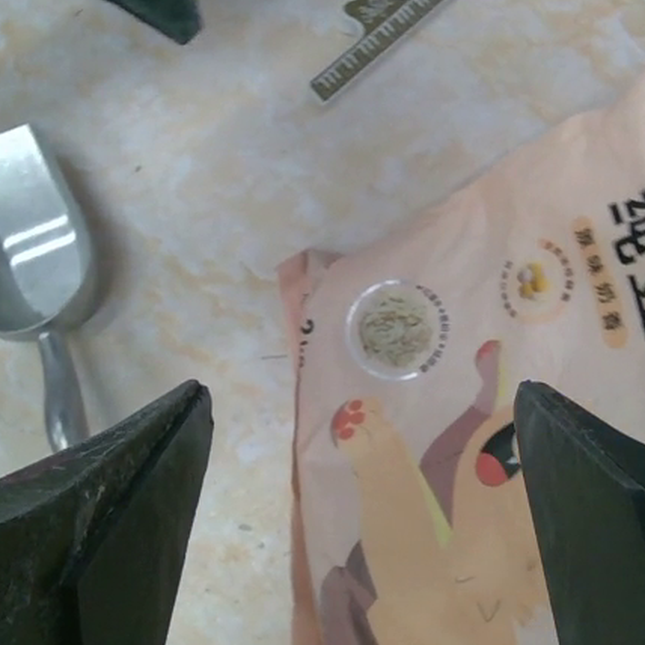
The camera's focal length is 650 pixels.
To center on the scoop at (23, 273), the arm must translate left.
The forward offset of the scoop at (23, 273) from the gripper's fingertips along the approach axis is 19 cm.
